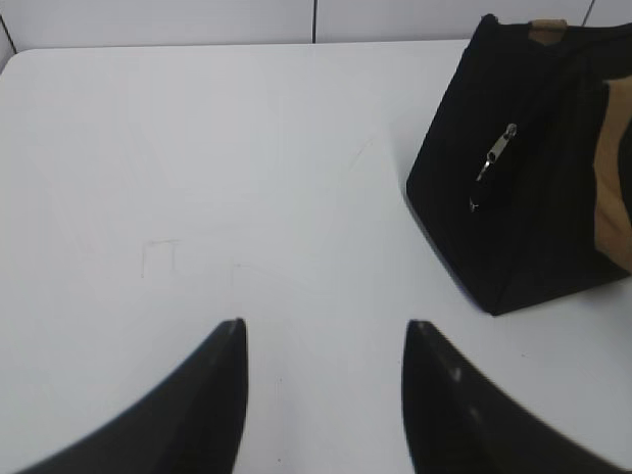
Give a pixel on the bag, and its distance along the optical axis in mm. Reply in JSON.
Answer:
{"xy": [529, 217], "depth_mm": 341}

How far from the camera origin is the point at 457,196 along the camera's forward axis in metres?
0.403

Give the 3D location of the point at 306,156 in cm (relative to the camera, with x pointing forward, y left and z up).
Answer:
(54.5, 1.0, 8.8)

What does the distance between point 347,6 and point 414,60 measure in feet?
0.375

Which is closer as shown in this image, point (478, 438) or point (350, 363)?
point (478, 438)

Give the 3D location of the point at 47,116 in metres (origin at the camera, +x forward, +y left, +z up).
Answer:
(0.591, 0.315, 0.141)

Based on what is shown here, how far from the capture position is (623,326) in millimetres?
405

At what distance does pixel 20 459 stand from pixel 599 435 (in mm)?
388

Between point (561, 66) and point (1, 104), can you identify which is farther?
point (1, 104)

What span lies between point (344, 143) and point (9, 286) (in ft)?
1.152

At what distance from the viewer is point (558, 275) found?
0.384 m

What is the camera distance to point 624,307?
0.416 metres

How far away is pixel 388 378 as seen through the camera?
376 millimetres

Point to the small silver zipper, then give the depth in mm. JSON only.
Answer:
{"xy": [496, 155], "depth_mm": 344}

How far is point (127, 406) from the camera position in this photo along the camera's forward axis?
14.18 inches

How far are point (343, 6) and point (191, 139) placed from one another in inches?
11.20

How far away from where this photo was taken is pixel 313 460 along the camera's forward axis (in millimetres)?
338

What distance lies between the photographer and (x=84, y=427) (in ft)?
1.150

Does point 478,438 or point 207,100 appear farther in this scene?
point 207,100
